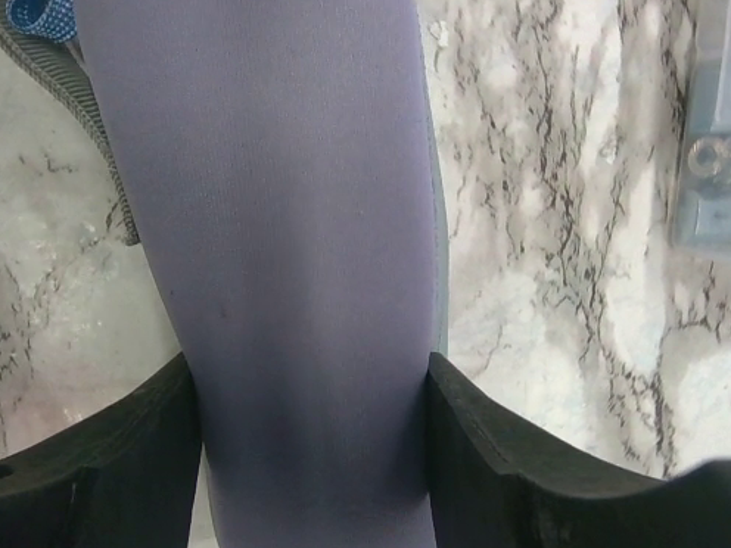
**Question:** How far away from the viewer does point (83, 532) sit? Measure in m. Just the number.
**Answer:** 0.070

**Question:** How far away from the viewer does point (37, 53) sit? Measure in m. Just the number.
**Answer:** 0.127

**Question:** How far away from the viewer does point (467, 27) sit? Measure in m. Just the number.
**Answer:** 0.171

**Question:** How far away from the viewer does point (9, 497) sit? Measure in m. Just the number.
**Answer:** 0.057

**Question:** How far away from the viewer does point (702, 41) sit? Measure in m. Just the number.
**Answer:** 0.187

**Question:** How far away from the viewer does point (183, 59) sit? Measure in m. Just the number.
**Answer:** 0.103

